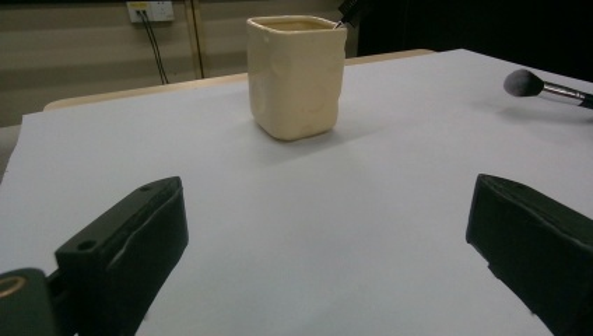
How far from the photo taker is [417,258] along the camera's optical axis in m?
0.20

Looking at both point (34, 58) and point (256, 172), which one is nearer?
point (256, 172)

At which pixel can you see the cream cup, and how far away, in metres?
[297, 74], 0.276 metres

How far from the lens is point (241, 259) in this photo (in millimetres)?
197

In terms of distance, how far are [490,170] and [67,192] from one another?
0.38 m

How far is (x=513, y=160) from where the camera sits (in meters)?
0.31

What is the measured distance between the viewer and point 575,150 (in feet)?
1.07

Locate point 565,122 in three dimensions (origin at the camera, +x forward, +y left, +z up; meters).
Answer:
(0.385, -0.344, 0.058)

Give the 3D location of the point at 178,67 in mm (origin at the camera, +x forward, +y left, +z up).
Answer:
(1420, 558, 471)

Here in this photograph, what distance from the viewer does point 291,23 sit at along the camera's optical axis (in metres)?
0.33

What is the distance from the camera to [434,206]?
245mm

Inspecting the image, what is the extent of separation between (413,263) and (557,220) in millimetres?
142

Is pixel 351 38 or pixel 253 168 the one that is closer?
pixel 253 168

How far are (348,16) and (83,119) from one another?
0.32 metres

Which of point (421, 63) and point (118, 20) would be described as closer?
point (421, 63)

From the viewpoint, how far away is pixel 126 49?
49.68 inches

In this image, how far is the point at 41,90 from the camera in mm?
1171

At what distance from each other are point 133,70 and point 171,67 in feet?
0.53
